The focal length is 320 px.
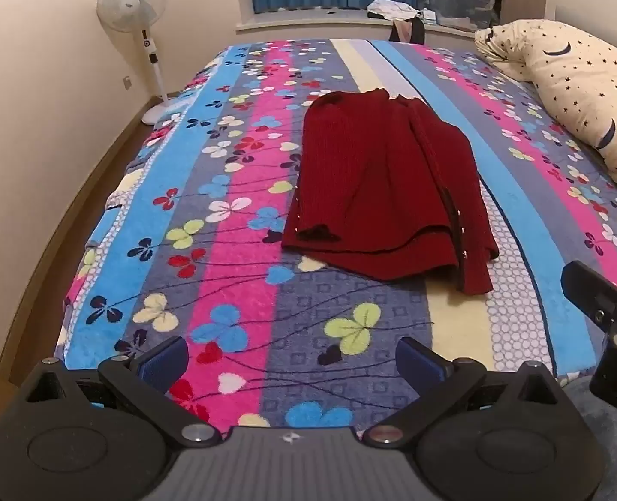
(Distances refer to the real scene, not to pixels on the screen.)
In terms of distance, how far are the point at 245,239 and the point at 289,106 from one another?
52.3 cm

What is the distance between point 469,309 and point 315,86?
0.846 metres

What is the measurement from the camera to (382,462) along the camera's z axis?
0.164 feet

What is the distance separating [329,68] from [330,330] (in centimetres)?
105.3

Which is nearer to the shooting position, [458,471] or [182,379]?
[458,471]

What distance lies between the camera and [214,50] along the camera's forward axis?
1828 millimetres

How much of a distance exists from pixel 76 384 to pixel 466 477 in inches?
3.84

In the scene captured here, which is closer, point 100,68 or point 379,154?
point 379,154

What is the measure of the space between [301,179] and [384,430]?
523 mm

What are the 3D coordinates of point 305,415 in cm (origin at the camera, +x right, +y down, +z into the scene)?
(-0.2, 19.1, 33.5)

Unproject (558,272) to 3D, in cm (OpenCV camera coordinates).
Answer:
(45.4, 3.4, 44.5)

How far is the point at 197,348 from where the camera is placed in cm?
38.7

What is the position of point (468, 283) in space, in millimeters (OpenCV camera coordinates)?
(225, 45, 408)

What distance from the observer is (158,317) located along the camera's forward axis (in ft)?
1.353

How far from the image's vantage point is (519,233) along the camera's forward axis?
50.3 centimetres

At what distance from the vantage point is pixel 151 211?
22.08 inches

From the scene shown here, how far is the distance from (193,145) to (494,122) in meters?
0.886

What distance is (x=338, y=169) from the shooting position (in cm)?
57.1

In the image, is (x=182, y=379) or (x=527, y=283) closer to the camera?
(x=182, y=379)

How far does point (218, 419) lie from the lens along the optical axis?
13.04 inches

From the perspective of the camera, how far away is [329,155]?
1.965 ft

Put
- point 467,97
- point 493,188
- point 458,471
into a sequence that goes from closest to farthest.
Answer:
point 458,471 → point 493,188 → point 467,97

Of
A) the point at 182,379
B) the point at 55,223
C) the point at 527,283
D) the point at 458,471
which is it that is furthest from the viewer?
the point at 55,223
